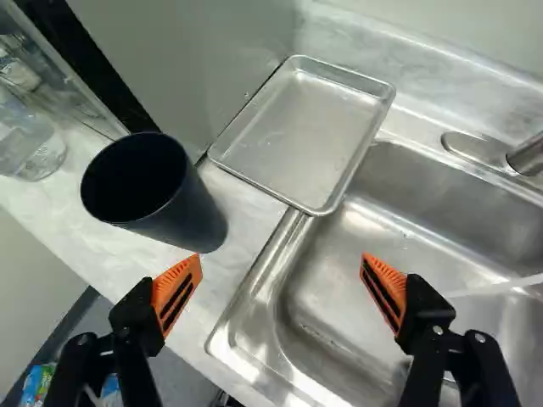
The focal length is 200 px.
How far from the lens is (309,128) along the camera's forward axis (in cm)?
37.4

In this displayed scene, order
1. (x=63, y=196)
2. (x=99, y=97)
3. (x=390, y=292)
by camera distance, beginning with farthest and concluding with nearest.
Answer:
1. (x=63, y=196)
2. (x=99, y=97)
3. (x=390, y=292)

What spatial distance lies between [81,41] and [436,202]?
1.818ft

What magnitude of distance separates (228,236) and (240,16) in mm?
297

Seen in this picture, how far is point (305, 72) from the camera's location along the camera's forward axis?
425 mm

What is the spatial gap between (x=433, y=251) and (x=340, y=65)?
1.524 feet

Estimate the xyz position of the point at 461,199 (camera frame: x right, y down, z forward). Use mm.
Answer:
(349, -22, 377)

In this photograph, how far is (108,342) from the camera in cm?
9.8

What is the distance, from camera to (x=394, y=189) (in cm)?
43.7

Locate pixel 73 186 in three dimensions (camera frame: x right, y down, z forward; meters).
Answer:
(-0.362, -0.043, 0.342)

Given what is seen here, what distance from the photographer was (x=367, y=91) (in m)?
0.394

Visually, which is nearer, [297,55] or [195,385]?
[297,55]

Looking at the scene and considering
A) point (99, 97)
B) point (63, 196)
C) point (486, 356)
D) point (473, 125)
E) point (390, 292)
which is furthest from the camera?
point (473, 125)

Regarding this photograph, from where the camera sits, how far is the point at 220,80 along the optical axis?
0.916ft

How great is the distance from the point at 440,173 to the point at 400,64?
0.214 meters

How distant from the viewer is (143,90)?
199 mm

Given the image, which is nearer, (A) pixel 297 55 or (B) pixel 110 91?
(B) pixel 110 91

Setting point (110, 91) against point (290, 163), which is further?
point (290, 163)

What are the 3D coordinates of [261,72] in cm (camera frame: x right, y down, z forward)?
(-3.2, -25.1, 35.9)

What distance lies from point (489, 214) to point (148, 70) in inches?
22.60

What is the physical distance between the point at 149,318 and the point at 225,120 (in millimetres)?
310

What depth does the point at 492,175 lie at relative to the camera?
0.329 metres

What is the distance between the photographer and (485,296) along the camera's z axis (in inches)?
16.73
